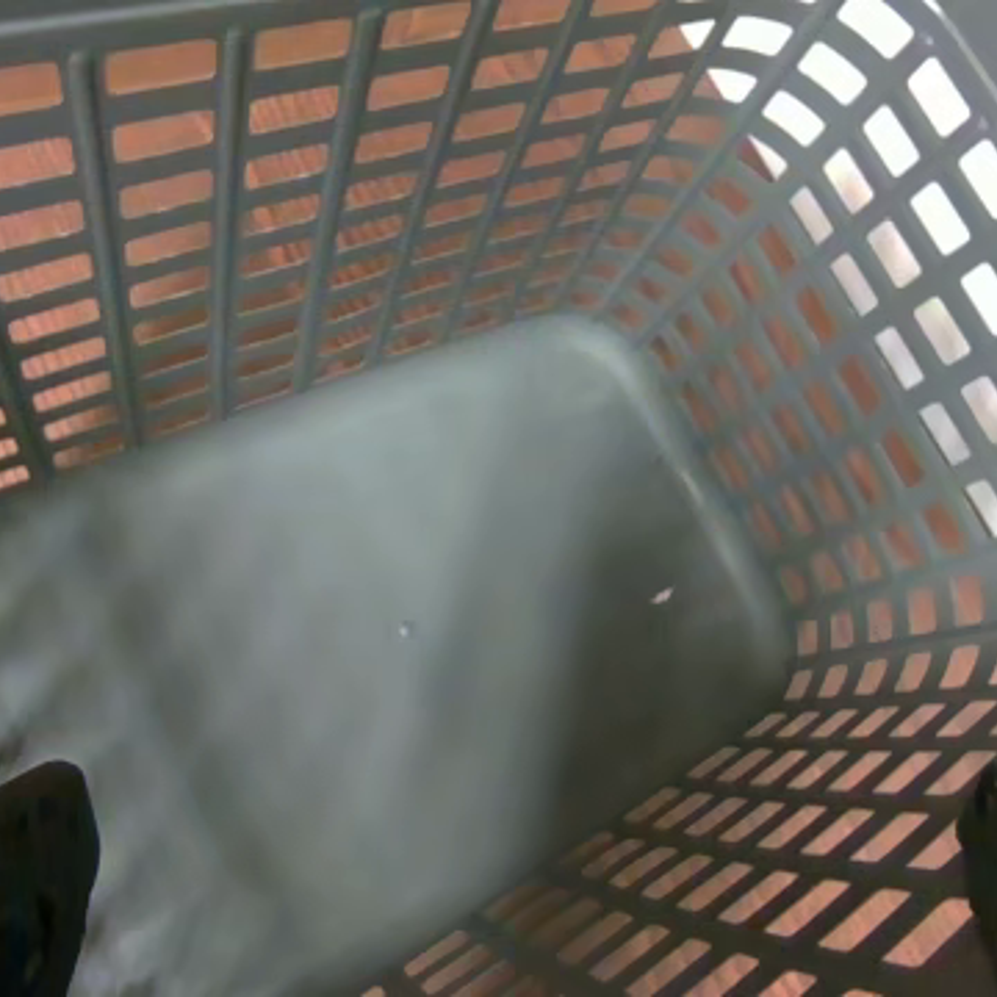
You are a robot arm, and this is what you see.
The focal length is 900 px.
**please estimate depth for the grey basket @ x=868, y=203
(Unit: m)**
0.342 m.

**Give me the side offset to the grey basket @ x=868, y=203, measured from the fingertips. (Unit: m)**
I'd say 0.133 m right.

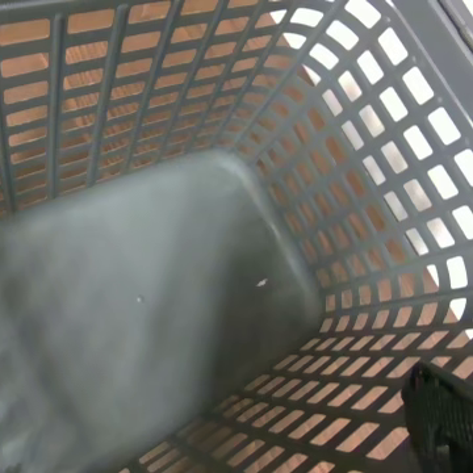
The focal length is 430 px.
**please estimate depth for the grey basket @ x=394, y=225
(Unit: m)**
0.369 m.

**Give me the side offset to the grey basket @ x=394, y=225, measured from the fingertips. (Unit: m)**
I'd say 0.174 m right.

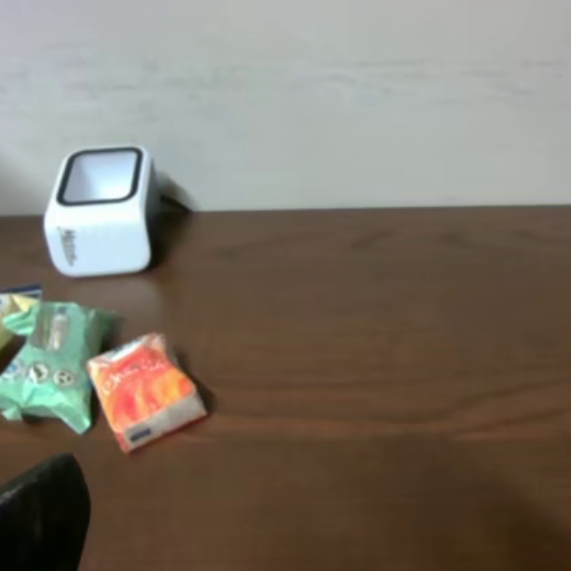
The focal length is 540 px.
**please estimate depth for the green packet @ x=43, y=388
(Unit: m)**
0.325 m.

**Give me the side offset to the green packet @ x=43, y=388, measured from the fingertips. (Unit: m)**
I'd say 0.185 m left.

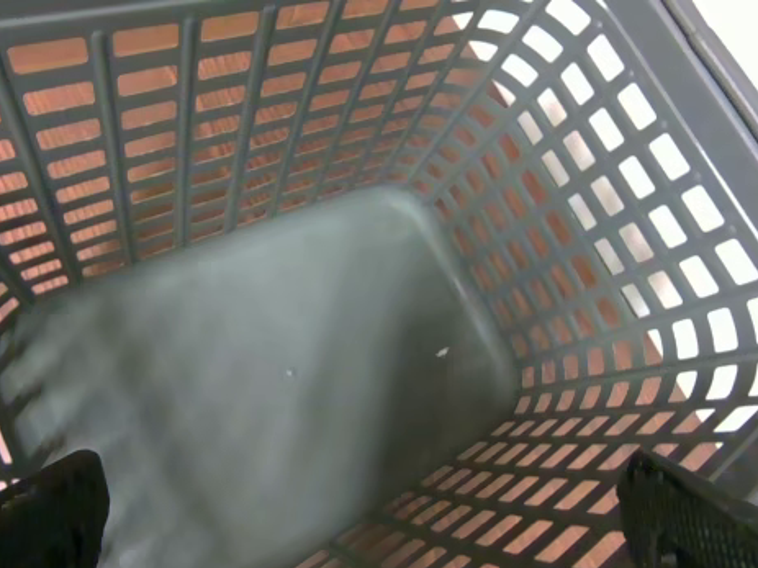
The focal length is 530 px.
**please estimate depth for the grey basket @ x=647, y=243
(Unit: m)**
0.328 m.

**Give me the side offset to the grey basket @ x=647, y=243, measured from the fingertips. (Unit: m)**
I'd say 0.179 m right.

